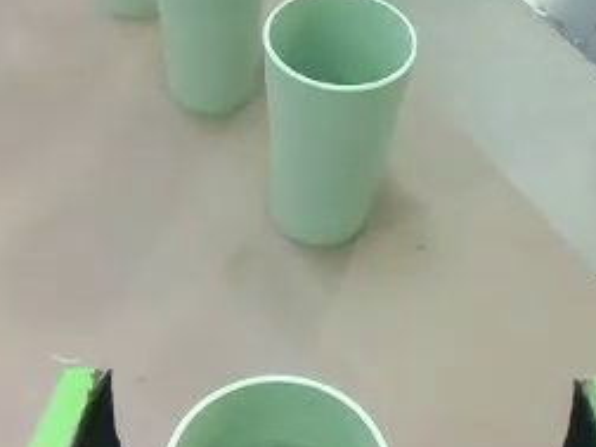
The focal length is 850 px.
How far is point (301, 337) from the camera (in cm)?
52.8
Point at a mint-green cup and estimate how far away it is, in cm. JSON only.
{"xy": [202, 55], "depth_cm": 60.7}
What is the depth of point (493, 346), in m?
0.527
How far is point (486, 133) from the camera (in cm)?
192.4
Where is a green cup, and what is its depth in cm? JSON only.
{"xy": [339, 43], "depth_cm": 53.1}
